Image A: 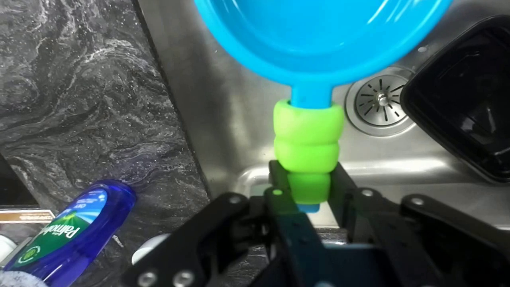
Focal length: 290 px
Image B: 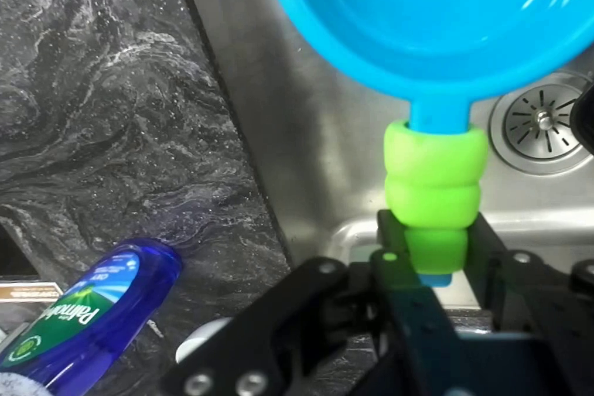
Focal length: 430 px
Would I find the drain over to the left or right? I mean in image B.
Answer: right
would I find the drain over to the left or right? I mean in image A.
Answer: right
